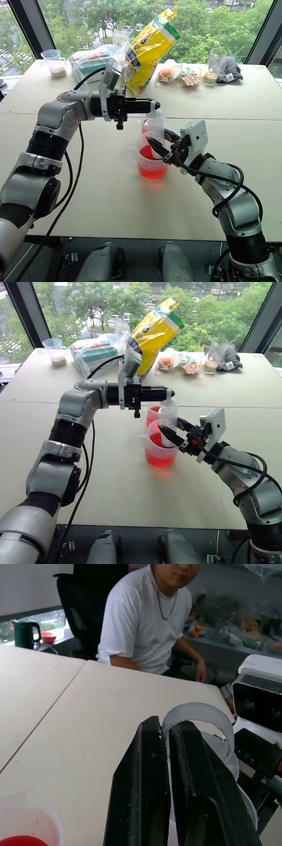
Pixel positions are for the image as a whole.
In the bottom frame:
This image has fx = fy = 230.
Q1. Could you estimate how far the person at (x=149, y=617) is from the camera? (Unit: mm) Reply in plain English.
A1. The estimated depth of the person at (x=149, y=617) from the camera is 907 millimetres.

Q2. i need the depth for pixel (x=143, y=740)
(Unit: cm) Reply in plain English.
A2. The distance between the lens and pixel (x=143, y=740) is 7.5 centimetres.

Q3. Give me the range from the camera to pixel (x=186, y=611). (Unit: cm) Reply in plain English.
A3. From where the picture was taken, pixel (x=186, y=611) is about 103.9 centimetres away.

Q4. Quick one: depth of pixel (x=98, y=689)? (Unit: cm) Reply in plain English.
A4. In camera coordinates, pixel (x=98, y=689) has a depth of 51.6 centimetres.

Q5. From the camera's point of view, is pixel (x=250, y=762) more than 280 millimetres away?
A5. No.

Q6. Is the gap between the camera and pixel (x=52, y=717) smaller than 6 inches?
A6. No.

